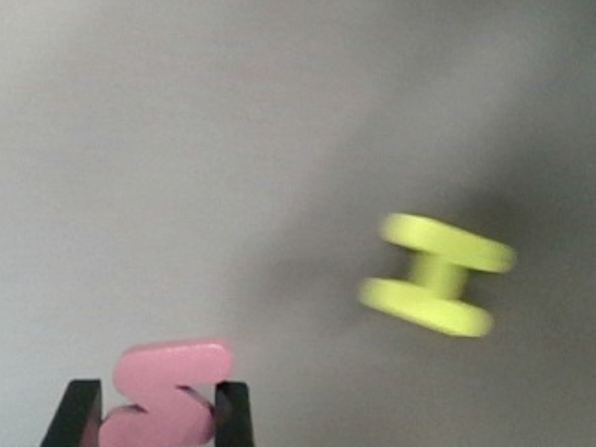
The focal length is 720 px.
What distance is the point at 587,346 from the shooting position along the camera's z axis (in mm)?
228

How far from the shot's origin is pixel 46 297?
0.720 feet

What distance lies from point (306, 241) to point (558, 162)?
0.08 meters

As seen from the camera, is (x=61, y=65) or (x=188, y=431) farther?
(x=61, y=65)

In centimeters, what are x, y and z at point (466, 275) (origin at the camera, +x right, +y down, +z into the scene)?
(5.0, 1.5, 22.4)

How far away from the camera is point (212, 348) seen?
0.15 m

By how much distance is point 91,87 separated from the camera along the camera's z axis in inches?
8.56

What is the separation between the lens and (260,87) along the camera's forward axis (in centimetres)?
22.0

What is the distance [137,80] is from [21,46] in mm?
39

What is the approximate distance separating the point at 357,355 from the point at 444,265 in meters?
0.04

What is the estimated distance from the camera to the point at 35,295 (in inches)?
8.64

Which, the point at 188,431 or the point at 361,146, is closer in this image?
the point at 188,431

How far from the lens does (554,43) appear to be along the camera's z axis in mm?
225

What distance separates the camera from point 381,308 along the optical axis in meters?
0.23

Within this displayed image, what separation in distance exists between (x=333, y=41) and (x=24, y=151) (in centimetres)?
10.3

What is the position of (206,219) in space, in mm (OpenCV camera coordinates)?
(-29, -1, 221)

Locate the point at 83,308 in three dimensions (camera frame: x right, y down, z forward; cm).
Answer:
(-6.7, 2.7, 22.0)

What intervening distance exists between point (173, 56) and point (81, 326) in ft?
0.29

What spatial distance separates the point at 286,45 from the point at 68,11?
0.229 ft

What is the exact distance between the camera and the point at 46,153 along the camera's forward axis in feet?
0.71
